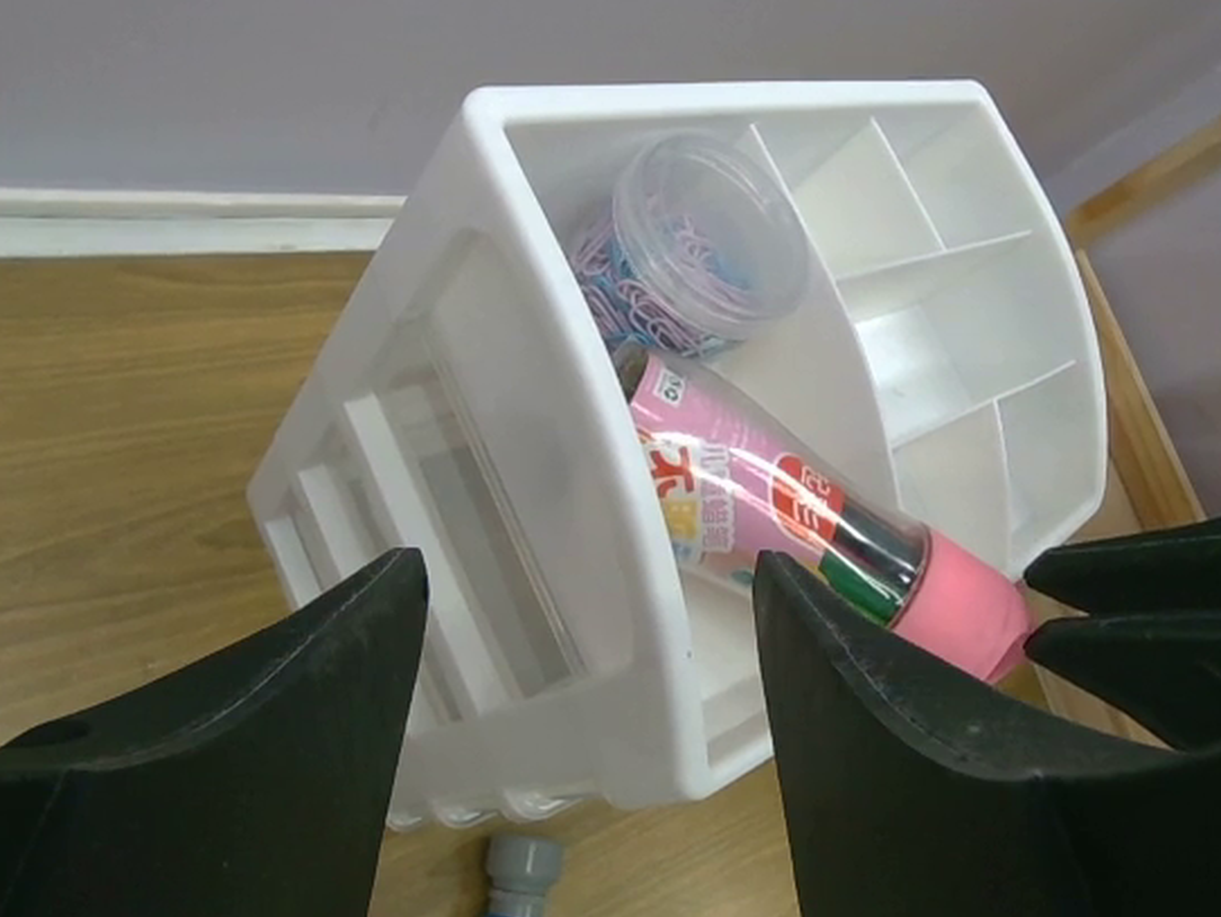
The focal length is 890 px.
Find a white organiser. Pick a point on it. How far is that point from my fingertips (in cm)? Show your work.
Where the fingertips would meet: at (587, 570), depth ≈ 14.9 cm
White organiser: at (456, 426), depth ≈ 24.5 cm
Ahead = object depth − fingertip depth = 24.5 − 14.9 = 9.6 cm
Right of the fingertips ≈ -4.1 cm
Down from the fingertips ≈ -2.8 cm
Distance = √(ahead² + right² + down²) = √(9.6² + (-4.1)² + (-2.8)²) = 10.8 cm
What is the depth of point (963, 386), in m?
0.355
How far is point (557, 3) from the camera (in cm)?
40.7
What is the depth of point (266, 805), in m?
0.085
